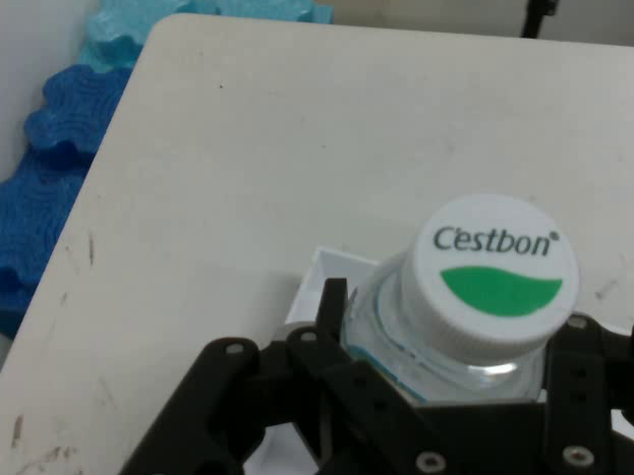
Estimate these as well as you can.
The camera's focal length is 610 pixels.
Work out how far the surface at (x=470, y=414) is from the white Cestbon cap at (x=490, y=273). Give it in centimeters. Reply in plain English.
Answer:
Best guess: 2.9 cm.
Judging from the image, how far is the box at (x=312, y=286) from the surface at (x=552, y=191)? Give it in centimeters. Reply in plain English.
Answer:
Somewhere around 22.3 cm.
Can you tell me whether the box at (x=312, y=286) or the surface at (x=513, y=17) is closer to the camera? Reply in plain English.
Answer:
The box at (x=312, y=286) is nearer the lens.
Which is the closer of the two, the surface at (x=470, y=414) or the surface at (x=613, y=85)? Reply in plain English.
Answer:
It's the surface at (x=470, y=414).
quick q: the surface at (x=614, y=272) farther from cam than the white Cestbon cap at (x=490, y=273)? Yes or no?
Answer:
yes
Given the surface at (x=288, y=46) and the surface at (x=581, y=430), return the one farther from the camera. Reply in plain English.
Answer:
I think the surface at (x=288, y=46).
